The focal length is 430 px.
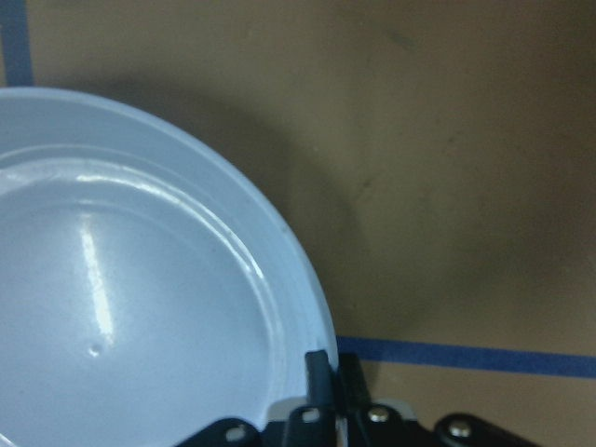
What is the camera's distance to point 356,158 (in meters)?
0.15

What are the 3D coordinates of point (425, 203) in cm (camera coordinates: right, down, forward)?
(4.5, -0.7, 15.7)

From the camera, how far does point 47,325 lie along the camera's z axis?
17.2 cm

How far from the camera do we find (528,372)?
0.17 m

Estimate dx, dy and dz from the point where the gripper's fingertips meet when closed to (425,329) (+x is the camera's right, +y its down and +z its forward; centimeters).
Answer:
(3.7, -1.6, 1.0)

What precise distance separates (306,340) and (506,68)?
11.6cm

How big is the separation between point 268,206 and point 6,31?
0.360ft

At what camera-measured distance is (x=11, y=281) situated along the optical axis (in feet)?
0.55

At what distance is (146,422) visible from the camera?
0.599 feet

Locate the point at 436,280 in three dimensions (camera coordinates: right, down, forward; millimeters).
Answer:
(52, 22, 164)

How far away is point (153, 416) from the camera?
182 millimetres

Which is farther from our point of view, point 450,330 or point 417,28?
point 450,330

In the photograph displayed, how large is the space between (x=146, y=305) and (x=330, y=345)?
0.07m

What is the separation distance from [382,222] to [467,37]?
0.221 ft

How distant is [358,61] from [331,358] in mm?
101

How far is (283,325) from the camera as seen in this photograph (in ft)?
0.53

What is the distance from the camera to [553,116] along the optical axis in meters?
0.15

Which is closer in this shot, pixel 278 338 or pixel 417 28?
pixel 417 28

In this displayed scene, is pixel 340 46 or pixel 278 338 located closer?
pixel 340 46

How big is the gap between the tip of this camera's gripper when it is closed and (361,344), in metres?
0.02

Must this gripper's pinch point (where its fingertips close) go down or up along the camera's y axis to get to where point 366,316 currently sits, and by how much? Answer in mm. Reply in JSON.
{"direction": "up", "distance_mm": 21}

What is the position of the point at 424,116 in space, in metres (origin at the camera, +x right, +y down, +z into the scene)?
(0.043, -0.037, 0.148)

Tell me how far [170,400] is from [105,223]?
3.07 inches

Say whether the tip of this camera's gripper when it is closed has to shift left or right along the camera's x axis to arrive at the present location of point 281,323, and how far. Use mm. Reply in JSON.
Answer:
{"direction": "left", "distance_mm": 19}

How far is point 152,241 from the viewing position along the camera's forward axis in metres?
0.16
